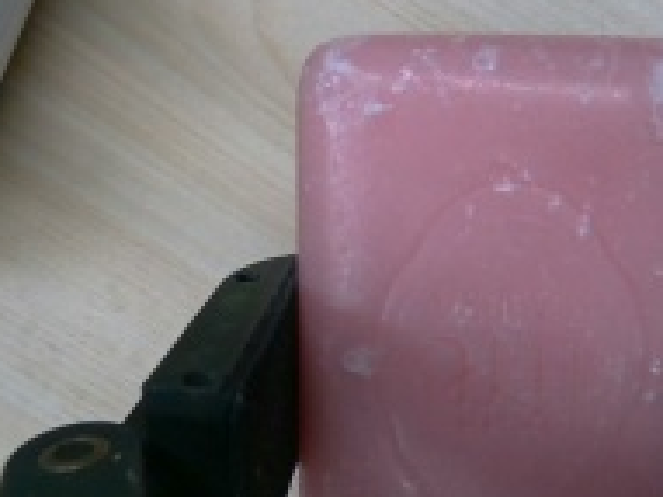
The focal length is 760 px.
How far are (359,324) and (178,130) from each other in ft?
0.38

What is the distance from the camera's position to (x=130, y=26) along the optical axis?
191 mm

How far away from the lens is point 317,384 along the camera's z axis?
90mm

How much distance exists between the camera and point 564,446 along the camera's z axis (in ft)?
0.28

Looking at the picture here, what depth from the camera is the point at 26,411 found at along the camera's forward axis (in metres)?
0.20

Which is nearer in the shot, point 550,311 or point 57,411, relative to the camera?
point 550,311

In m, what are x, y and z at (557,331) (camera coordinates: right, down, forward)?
(0.026, 0.010, 0.083)

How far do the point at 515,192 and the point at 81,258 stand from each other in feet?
0.45

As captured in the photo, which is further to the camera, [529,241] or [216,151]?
[216,151]

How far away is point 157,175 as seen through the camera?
190mm

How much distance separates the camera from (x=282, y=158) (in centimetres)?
18.5

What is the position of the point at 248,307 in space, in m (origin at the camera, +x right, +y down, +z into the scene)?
(-0.009, 0.007, 0.089)

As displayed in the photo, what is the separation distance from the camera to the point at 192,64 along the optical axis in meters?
0.19

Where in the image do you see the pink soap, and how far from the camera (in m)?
[505,345], 0.085 m

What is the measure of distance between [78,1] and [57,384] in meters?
0.09

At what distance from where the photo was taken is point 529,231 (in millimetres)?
83

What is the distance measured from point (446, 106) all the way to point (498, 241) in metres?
0.02
